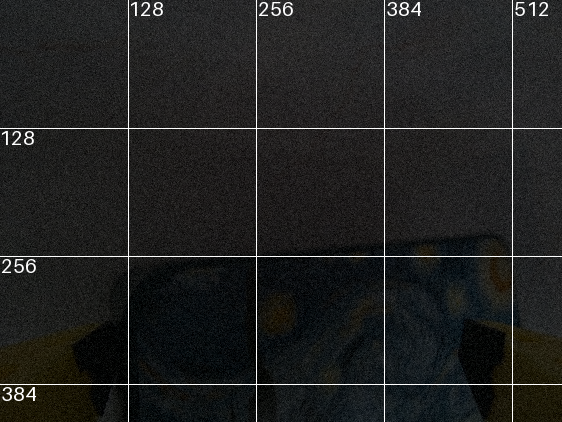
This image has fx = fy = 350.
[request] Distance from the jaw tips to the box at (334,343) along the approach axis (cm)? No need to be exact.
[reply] Approximately 1 cm
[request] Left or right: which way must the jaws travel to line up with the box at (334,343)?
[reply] Right
